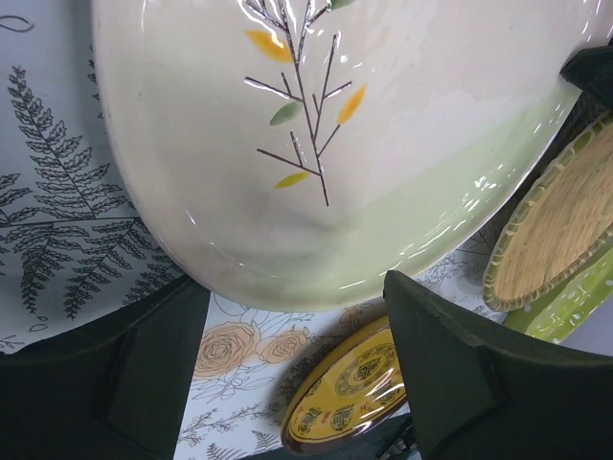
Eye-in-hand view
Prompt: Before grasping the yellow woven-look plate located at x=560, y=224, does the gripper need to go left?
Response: No.

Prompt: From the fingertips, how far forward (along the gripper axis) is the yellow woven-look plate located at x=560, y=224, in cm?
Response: 10.8 cm.

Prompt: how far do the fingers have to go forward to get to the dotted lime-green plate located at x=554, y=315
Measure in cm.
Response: Approx. 13.0 cm.

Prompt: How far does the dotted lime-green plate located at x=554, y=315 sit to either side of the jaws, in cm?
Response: About 30.8 cm right, I think.

